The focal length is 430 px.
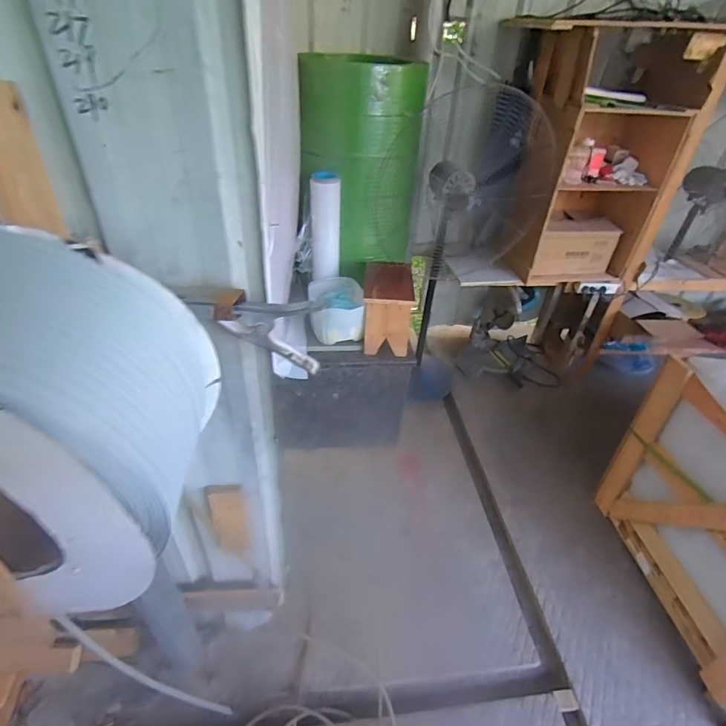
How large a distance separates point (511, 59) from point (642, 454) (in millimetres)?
1862

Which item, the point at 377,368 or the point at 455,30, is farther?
the point at 455,30

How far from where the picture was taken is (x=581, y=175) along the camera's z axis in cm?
190.6

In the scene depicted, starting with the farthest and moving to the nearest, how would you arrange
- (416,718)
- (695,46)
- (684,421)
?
(695,46) → (684,421) → (416,718)

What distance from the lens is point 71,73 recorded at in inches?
17.71

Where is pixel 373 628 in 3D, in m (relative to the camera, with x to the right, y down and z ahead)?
(0.033, 0.826, 1.332)

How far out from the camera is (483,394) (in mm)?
2443

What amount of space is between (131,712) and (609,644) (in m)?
1.500

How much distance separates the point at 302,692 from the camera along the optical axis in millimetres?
1323

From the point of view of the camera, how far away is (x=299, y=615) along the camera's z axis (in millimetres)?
1397

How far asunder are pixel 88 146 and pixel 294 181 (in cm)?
112.4

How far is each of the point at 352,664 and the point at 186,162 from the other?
141.8 centimetres

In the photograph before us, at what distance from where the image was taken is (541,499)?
1.797 metres

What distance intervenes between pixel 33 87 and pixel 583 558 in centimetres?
194.5

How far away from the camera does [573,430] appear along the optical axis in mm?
2134

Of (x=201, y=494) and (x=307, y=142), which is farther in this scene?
(x=307, y=142)

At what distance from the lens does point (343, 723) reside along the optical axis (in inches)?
47.45

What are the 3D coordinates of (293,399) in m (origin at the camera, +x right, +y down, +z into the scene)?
(-0.279, 0.145, 1.722)

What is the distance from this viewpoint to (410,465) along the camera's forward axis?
6.503ft

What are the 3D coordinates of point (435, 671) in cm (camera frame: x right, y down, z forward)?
(22.2, 94.6, 131.4)

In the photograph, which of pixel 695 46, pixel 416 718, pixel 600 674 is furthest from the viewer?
pixel 695 46

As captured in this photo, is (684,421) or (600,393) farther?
(600,393)

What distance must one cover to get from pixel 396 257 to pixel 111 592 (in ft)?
5.487
